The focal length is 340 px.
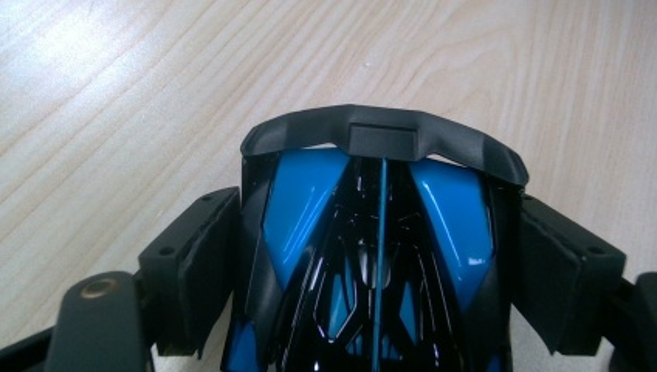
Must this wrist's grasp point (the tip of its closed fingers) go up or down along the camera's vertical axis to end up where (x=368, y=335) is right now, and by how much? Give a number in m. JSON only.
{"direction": "down", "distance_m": 0.025}

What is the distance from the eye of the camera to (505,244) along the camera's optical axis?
7.5cm

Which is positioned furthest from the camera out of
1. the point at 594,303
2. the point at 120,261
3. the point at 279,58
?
the point at 279,58

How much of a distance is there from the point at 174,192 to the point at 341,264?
0.069 m

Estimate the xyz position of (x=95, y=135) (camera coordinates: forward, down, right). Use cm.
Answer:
(12.0, -1.8, -8.3)

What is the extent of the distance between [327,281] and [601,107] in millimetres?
133

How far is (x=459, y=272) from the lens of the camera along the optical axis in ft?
0.231

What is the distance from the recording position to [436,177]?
7.5 cm

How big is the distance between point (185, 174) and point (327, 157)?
6.2 cm

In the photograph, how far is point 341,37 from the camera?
0.463 ft

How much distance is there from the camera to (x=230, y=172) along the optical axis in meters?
0.115

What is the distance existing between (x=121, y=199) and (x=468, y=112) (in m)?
0.128

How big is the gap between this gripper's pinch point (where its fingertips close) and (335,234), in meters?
0.039

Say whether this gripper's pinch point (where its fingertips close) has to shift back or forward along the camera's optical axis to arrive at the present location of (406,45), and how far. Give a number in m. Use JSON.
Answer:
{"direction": "forward", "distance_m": 0.028}

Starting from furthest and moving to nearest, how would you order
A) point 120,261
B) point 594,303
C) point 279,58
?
point 279,58 → point 120,261 → point 594,303

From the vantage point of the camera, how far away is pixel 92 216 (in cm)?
10.8

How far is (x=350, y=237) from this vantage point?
74mm

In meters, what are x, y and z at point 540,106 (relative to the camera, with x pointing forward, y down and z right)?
(0.130, -0.031, 0.083)

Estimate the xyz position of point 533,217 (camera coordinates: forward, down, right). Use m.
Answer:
(0.073, 0.007, 0.045)

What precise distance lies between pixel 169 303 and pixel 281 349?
2.5cm

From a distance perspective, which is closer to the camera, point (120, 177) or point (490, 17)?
point (120, 177)

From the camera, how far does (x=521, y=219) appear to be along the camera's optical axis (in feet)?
0.247

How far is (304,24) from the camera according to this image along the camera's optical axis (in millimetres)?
144

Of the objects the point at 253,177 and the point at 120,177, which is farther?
the point at 120,177

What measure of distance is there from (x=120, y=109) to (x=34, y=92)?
0.034 metres

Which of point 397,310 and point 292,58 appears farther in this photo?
point 292,58

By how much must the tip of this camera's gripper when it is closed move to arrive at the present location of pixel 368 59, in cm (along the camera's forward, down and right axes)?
(2.5, -5.8, 0.6)
